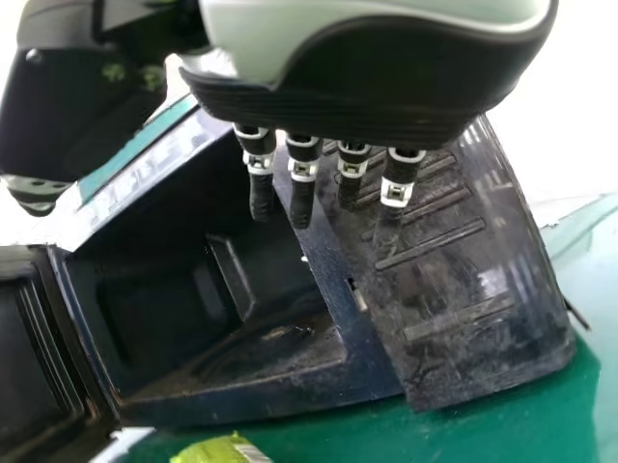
Query: Is the surface at <221, 376> farther from the camera than the surface at <490, 204>, or is it the other way around?
Result: the surface at <221, 376>
Query: Need depth of the surface at <444, 269> from the camera.
Result: 197 mm
Query: What distance separates the surface at <141, 230> from the camera?
Result: 356 mm
Query: Using depth, how far is the surface at <221, 376> from the surface at <466, 272>?
Result: 264 mm
